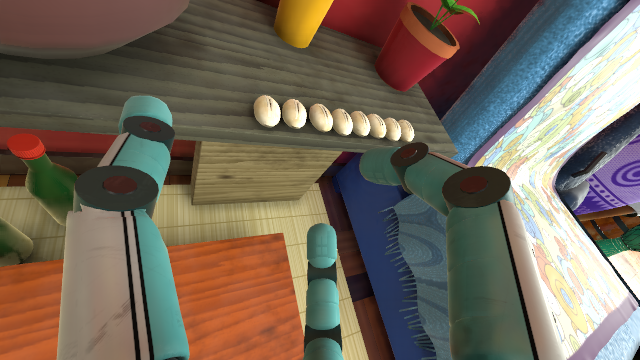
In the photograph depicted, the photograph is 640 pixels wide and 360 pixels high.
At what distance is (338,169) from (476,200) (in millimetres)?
852

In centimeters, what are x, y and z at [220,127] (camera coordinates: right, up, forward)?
(-9.2, 4.8, 22.8)

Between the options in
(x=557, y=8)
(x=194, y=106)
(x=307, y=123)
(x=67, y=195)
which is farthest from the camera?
(x=67, y=195)

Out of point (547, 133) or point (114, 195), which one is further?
point (547, 133)

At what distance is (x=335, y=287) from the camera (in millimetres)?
140

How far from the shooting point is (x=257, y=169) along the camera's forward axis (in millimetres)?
585

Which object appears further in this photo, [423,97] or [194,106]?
[423,97]

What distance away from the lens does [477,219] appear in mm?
65

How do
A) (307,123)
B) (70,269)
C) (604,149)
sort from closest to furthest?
(70,269)
(307,123)
(604,149)

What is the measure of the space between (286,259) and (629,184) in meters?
1.45

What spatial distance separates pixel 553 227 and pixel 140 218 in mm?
891

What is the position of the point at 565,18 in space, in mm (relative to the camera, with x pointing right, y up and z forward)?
(387, 254, 390)

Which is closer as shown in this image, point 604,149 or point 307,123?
point 307,123

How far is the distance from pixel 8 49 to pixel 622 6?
70.6 cm

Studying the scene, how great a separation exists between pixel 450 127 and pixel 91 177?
60.5 centimetres

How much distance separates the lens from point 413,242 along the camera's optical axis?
1.938ft

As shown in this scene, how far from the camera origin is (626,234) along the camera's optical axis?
5.163ft

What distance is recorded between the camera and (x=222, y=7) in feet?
1.05

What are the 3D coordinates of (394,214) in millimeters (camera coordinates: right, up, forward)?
(205, -95, 682)

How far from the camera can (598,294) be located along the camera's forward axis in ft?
1.94

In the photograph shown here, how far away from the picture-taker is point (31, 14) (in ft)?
0.42

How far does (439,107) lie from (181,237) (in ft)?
2.65

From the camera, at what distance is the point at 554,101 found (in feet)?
1.60
